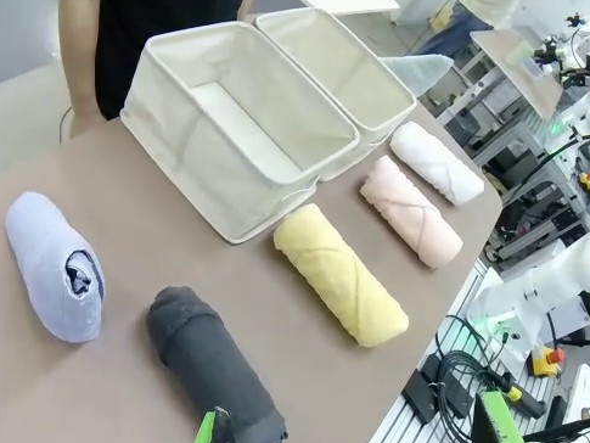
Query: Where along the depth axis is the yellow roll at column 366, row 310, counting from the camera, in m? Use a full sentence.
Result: From the lens, the yellow roll at column 366, row 310 is about 0.590 metres away.
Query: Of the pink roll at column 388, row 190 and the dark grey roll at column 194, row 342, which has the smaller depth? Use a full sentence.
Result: Of the dark grey roll at column 194, row 342 and the pink roll at column 388, row 190, the one nearer the lens is the dark grey roll.
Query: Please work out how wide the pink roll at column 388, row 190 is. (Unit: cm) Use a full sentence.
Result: To fit around the pink roll at column 388, row 190, the fingers should spread 7.6 centimetres.
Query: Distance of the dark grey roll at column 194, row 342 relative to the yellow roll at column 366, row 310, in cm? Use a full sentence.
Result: The direct distance between the yellow roll at column 366, row 310 and the dark grey roll at column 194, row 342 works out to 24.7 centimetres.
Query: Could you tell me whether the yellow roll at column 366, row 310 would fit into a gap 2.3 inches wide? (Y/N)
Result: N
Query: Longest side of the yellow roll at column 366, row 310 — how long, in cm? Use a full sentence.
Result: The real-world length of the yellow roll at column 366, row 310 comes to approximately 21.7 centimetres.
